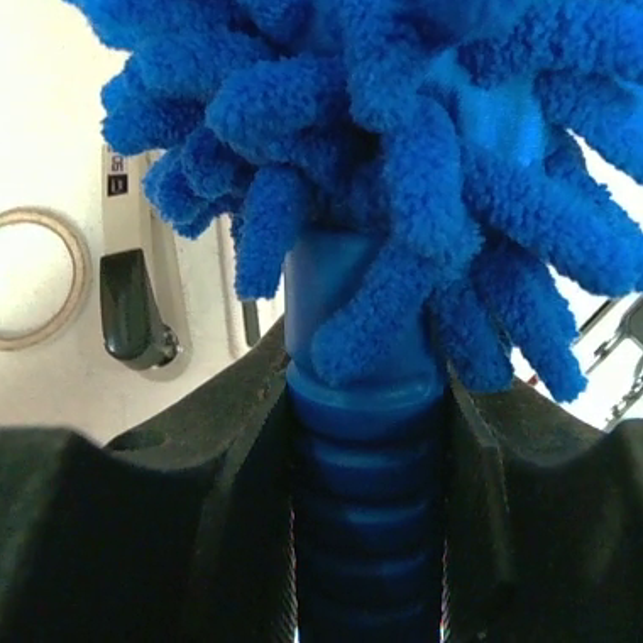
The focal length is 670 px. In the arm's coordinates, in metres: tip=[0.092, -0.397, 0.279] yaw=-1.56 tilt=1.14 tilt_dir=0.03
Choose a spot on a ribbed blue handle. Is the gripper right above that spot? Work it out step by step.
Ribbed blue handle: pixel (369, 439)
Spot straight below the gripper: (368, 315)
Gap right in the picture ~ 0.002 m
Gap up in the picture ~ -0.024 m
Picture right, in the arm's axes = (cos(yaw), sin(yaw)) = (cos(-1.56), sin(-1.56)) = (0.011, -1.000)
Picture up, in the arm's axes = (-sin(yaw), cos(yaw)) = (1.000, 0.011)
Move = gap right * picture right + gap up * picture up = 0.002 * (0.011, -1.000) + (-0.024) * (1.000, 0.011) = (-0.024, -0.002) m
Target = tip + move = (0.092, -0.397) + (-0.024, -0.002) = (0.068, -0.399) m
Length of the move = sqrt((-0.024)**2 + (-0.002)**2) = 0.024 m
Lined up (within 0.02 m)? 0.024 >= 0.02, so no
